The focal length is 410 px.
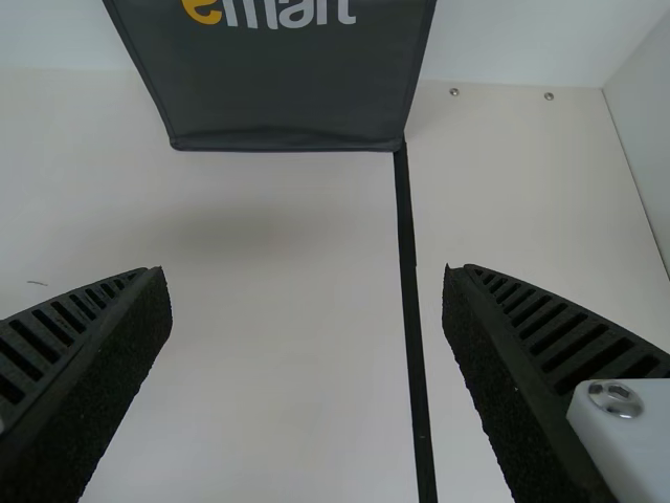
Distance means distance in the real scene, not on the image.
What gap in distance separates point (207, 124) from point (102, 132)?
0.159 meters

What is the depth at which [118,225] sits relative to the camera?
1.564 ft

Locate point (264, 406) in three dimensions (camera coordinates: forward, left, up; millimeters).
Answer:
(400, 70, -151)

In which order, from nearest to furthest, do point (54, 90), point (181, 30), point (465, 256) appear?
point (181, 30) < point (465, 256) < point (54, 90)

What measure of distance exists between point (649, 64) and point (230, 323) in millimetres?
608

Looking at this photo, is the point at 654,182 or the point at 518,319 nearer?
the point at 518,319

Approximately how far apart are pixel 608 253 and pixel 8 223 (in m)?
0.710

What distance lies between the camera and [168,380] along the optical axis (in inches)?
15.99

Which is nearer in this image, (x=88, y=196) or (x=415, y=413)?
(x=415, y=413)

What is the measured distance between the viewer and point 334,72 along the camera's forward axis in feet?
1.369

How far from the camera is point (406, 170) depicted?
52.8 cm

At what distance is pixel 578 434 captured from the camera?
6.2 centimetres

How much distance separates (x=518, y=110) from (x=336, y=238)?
0.334 m

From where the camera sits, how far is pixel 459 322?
10.3 cm

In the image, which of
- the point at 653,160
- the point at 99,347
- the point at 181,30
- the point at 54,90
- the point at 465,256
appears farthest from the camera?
the point at 54,90

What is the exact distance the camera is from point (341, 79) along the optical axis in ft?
1.396

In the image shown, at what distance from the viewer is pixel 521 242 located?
1.612ft

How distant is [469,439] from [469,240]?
0.715 ft

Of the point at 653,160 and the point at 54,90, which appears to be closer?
the point at 653,160

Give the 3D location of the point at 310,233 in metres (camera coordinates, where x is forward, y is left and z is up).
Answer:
(0.483, 0.030, 0.021)

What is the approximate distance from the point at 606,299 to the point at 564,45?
13.34 inches

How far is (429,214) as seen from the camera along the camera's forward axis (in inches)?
19.74

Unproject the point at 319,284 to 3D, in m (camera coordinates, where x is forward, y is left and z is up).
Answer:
(0.456, 0.018, -0.037)
